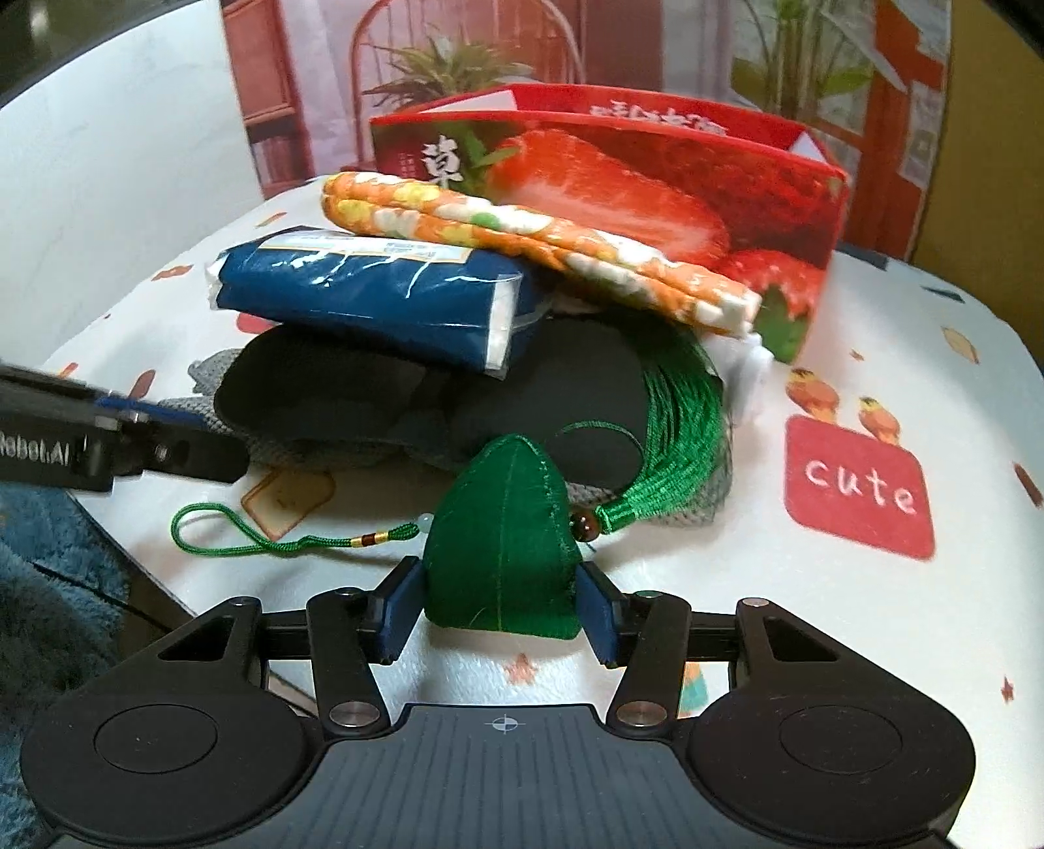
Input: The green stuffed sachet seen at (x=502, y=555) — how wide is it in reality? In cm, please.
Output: 4 centimetres
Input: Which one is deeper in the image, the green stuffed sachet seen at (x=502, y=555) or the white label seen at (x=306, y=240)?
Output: the white label
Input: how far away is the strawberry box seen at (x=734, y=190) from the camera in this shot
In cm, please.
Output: 21 centimetres
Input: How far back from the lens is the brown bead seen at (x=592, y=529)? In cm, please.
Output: 18 centimetres
